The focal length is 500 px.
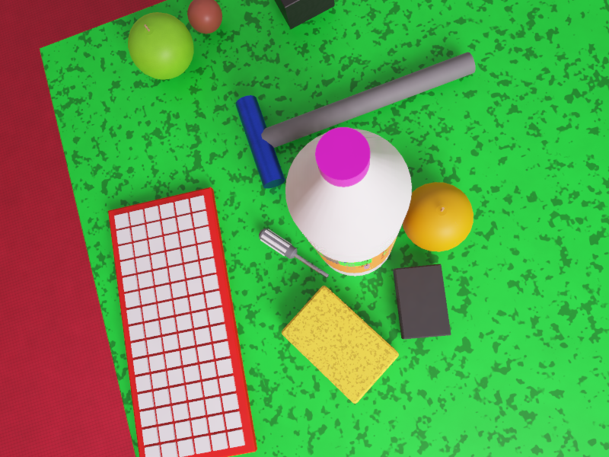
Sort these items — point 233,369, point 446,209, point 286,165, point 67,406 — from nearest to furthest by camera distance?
point 446,209
point 233,369
point 286,165
point 67,406

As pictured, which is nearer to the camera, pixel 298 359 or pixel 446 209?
pixel 446 209

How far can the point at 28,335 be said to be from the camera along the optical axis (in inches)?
51.01

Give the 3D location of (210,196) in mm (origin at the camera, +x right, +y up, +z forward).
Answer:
(-111, 37, 592)

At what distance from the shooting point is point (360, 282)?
568 millimetres

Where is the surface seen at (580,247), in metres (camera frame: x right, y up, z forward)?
(0.301, -0.021, 0.546)

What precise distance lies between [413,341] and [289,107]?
31.2 centimetres

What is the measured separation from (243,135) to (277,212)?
10.7 cm

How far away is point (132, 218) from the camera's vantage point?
59.5 centimetres

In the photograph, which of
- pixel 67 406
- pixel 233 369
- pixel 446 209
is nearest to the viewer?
pixel 446 209

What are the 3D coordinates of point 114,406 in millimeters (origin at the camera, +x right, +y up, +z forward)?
(-470, -440, 1238)

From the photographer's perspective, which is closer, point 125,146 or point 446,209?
point 446,209

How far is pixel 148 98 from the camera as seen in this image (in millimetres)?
638

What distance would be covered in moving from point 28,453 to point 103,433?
0.20 metres

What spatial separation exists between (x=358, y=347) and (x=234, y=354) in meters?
0.14

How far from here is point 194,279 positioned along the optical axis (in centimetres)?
57.4

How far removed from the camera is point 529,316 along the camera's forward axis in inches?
21.27

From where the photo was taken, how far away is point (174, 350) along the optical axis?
566 millimetres

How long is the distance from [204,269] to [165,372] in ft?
0.40

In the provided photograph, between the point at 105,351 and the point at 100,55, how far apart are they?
2.770 feet

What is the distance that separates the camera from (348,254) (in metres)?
0.36

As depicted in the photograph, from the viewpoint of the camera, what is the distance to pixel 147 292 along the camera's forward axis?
22.76 inches

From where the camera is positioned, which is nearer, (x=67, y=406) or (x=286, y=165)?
(x=286, y=165)
